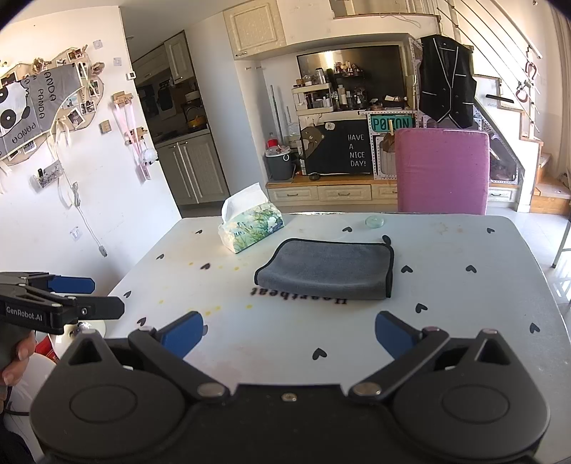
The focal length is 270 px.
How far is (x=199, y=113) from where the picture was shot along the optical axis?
7.422 feet

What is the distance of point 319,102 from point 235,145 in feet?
2.82

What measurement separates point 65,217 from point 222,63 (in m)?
1.78

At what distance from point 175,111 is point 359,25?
2271 mm

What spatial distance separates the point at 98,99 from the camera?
0.86 metres

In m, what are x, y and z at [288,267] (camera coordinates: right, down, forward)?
(-0.007, 0.046, 0.614)

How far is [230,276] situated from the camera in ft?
2.12

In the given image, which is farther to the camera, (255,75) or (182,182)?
(182,182)

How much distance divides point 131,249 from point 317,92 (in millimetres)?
1827

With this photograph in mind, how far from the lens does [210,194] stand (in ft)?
9.07

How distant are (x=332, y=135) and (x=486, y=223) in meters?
1.72

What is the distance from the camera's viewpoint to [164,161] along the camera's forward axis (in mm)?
2637

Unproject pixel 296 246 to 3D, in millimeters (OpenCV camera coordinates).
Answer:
(13, -2, 680)

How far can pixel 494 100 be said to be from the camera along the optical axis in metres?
1.32

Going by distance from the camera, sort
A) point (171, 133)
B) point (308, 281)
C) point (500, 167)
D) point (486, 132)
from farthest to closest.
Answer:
point (171, 133)
point (500, 167)
point (486, 132)
point (308, 281)

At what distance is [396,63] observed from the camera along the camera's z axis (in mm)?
1789

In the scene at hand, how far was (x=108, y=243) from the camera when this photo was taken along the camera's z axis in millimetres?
1043

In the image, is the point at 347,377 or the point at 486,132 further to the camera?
the point at 486,132

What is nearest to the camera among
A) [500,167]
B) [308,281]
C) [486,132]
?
[308,281]

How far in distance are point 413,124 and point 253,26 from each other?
147.7cm

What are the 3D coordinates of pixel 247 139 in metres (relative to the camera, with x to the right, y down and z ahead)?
(-0.385, -0.962, 2.213)

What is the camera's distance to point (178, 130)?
261.9 cm

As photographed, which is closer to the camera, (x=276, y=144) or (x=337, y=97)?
(x=337, y=97)
